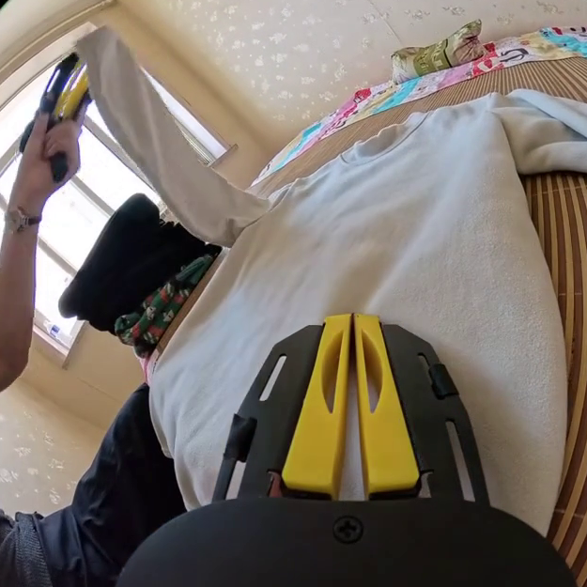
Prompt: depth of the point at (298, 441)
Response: The z-distance from the camera to the point at (298, 441) is 6.5 centimetres.

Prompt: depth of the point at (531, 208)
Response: The z-distance from the camera to the point at (531, 208) is 13.3 centimetres.

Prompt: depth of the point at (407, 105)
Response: The z-distance from the camera to the point at (407, 105) is 59.4 centimetres.

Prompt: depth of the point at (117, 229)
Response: The z-distance from the camera to the point at (117, 229) is 61.5 centimetres.

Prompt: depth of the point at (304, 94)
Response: The z-distance from the camera to the point at (304, 94) is 156.5 centimetres.

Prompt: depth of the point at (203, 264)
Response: The z-distance from the camera to the point at (203, 264) is 74.5 centimetres.

